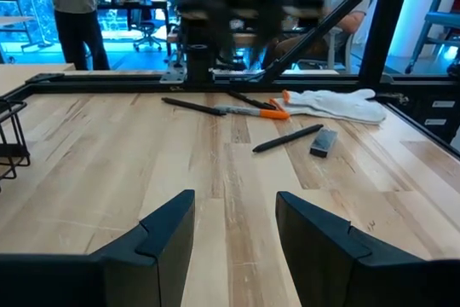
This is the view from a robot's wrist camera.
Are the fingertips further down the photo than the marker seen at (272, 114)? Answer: Yes
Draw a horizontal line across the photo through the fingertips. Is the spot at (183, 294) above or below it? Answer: Below
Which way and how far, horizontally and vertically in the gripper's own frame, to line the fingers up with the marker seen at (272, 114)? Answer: Right: 9.2 cm; down: 4.0 cm
